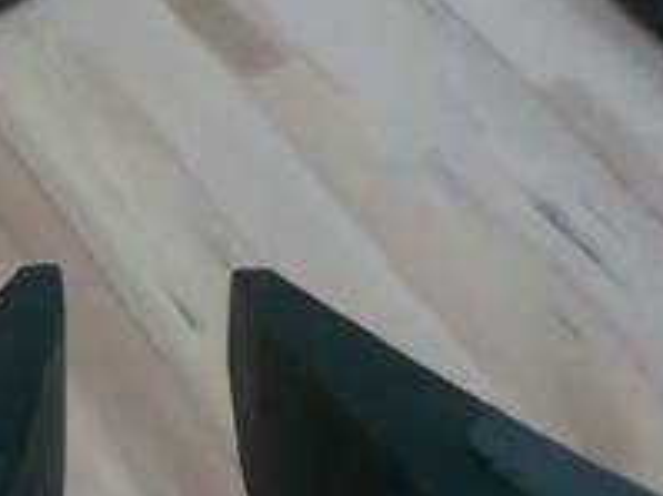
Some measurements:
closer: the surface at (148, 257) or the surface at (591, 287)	the surface at (148, 257)
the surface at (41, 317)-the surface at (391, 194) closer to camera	the surface at (41, 317)
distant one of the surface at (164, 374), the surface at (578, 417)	the surface at (578, 417)
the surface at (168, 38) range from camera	42.3 centimetres
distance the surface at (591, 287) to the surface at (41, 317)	36.8 centimetres
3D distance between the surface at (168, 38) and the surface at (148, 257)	10.7 centimetres
